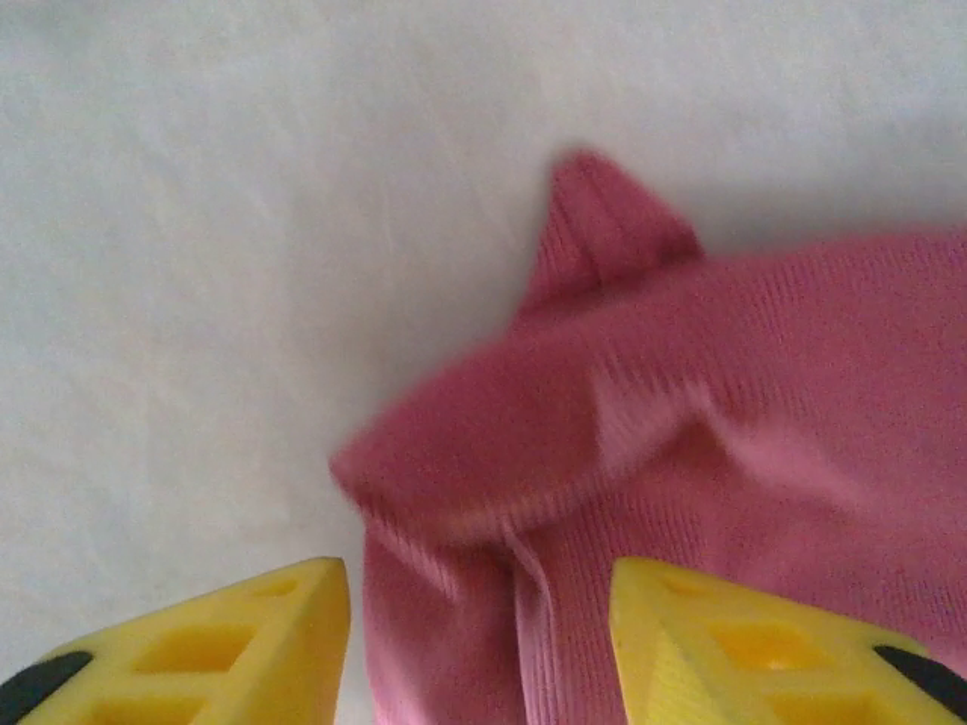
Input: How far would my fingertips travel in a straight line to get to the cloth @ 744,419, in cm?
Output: About 5.7 centimetres.
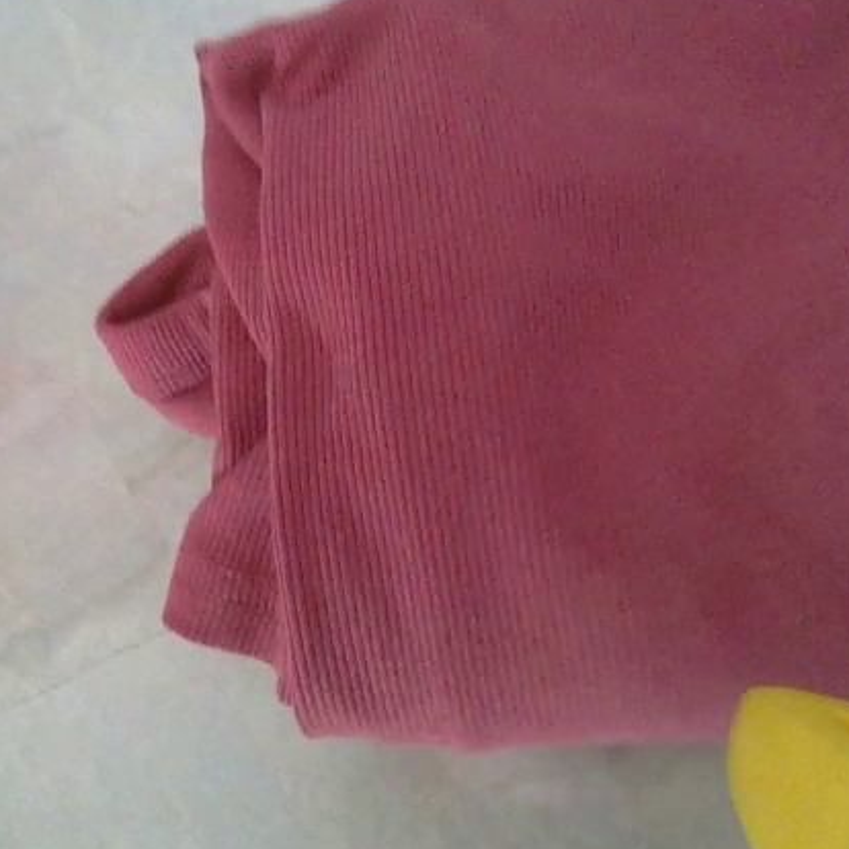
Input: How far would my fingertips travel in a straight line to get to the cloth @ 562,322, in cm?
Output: About 8.4 centimetres.
